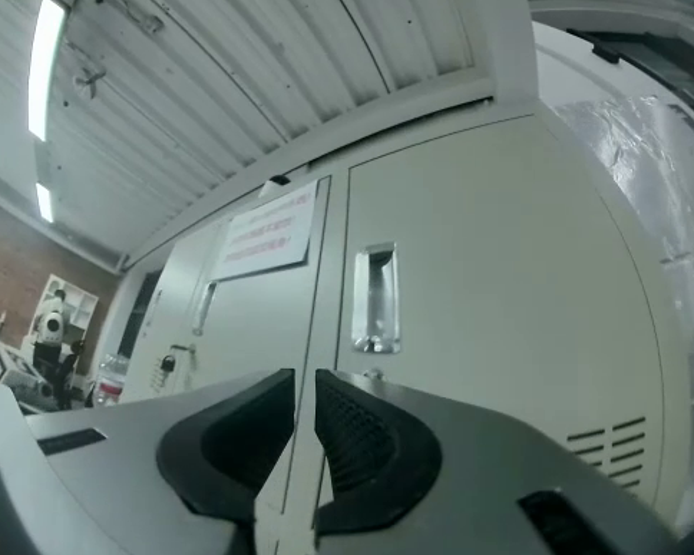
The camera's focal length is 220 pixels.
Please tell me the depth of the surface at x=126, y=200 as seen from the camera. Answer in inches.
64.2 inches
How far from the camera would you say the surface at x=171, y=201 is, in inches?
68.5 inches
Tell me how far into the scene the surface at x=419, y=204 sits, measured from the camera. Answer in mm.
217 millimeters
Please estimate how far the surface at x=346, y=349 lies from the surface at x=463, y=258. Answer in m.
0.126 meters
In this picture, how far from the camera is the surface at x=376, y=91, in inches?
39.1 inches
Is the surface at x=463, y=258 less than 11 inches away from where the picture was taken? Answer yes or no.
yes
